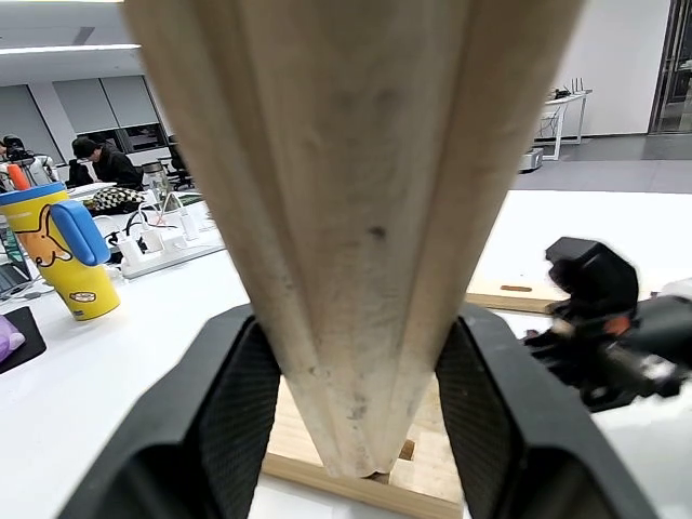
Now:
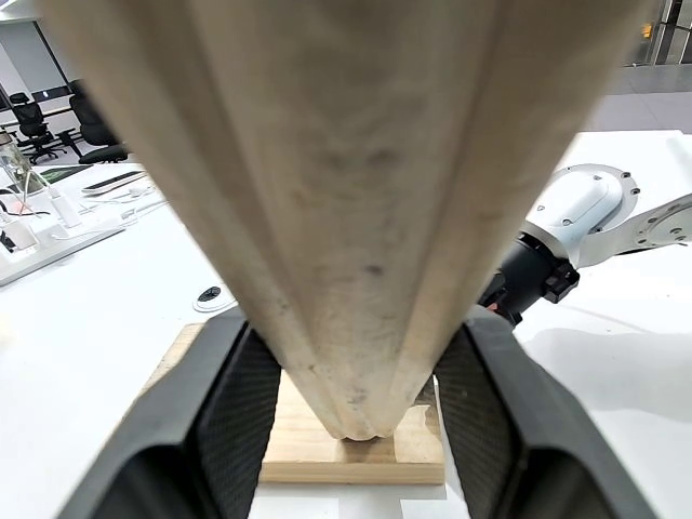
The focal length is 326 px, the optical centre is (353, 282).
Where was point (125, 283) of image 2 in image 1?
[219, 289]
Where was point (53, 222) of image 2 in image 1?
[178, 234]
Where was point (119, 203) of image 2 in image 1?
hidden
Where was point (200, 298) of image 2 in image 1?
hidden
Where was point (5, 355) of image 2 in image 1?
[120, 330]
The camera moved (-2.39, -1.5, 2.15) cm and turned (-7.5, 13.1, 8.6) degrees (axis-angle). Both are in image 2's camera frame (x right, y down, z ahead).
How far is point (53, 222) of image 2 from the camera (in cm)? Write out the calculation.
Match in image 1: (178, 234)
Lens distortion: small
Without the rotation = (178, 234) rotated by (7.5, -13.1, -8.6) degrees = (49, 216)
Disparity in y = 216 − 222 = -6 px, too small to triangulate
Depth by eye ≈ 58.3 cm
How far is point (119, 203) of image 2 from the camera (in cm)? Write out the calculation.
Match in image 1: hidden, so can't triangulate
Depth by eye ≈ 72.9 cm
